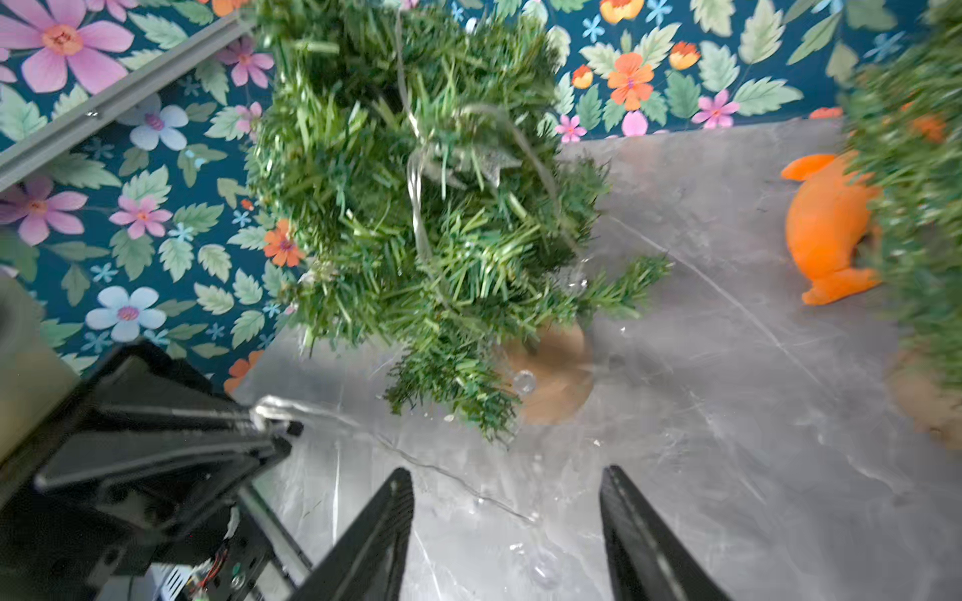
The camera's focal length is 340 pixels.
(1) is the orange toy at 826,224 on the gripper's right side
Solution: Yes
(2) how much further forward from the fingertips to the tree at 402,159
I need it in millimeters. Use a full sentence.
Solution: The tree at 402,159 lies ahead of the gripper tips, along the gripper axis, by 103 millimeters.
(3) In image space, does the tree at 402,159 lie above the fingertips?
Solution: Yes.
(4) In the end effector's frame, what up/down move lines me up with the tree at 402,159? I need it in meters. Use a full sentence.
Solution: For the arm to point straight at the tree at 402,159, its up/down shift in the end effector's frame is 0.070 meters up.
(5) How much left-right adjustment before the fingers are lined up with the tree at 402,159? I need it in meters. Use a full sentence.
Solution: The side-to-side move that centers the gripper on the tree at 402,159 is 0.045 meters to the left.
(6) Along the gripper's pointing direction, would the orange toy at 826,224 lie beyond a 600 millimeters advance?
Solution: No
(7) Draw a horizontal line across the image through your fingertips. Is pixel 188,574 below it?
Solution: Yes.
